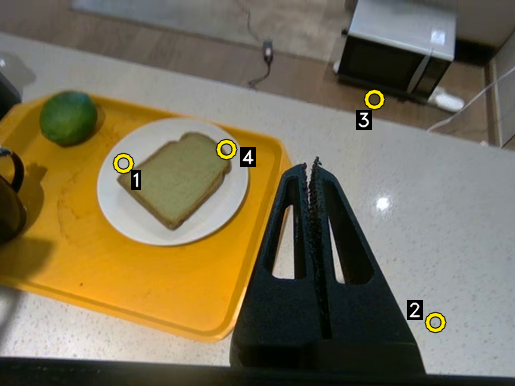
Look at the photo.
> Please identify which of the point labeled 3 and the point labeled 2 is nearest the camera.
The point labeled 2 is nearer the lens.
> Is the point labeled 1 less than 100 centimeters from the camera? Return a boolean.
true
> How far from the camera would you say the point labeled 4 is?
The point labeled 4 sits about 50.4 centimeters away.
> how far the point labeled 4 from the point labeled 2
Roughly 35.4 centimeters.
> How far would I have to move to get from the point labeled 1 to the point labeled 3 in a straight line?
Somewhere around 157.2 centimeters.
